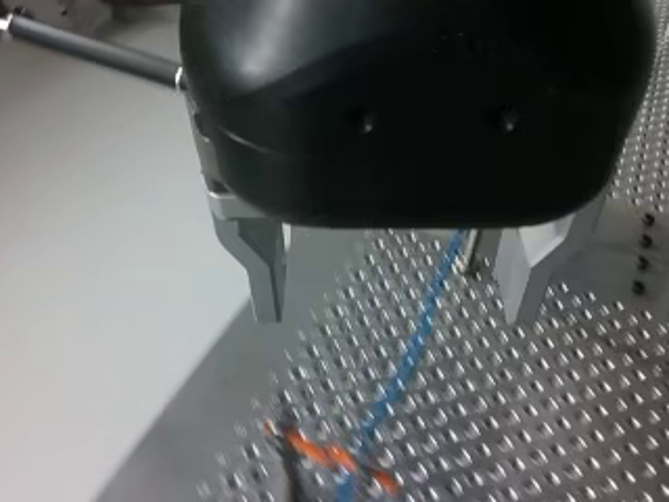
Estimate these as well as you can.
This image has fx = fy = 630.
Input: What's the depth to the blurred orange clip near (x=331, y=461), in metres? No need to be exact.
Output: 0.4 meters
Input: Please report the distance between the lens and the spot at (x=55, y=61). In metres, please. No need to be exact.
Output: 2.1 meters
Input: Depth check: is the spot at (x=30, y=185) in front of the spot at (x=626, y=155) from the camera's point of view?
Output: no
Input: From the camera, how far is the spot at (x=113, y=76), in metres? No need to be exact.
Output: 2.1 meters
